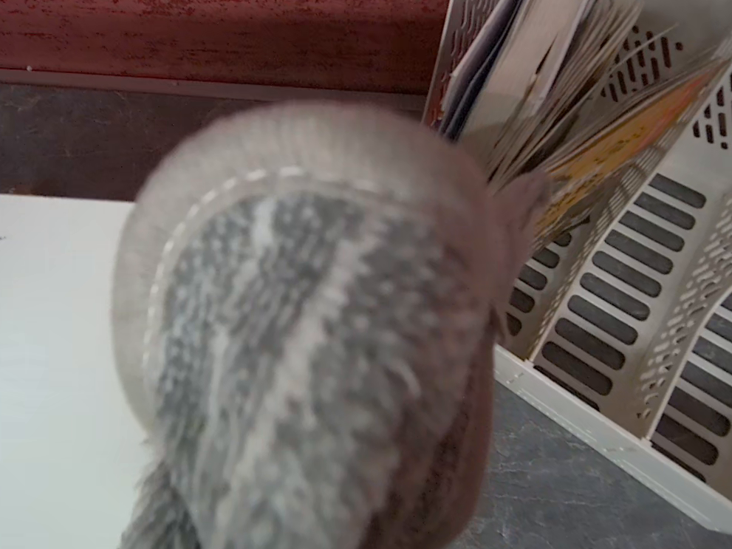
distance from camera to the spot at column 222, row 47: 0.56 m
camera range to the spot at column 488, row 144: 0.32 m
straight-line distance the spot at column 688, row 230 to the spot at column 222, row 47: 0.51 m
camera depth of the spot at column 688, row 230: 0.49 m
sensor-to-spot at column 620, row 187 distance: 0.41 m
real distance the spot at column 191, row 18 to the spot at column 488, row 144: 0.39 m
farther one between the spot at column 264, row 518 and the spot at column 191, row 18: the spot at column 191, row 18
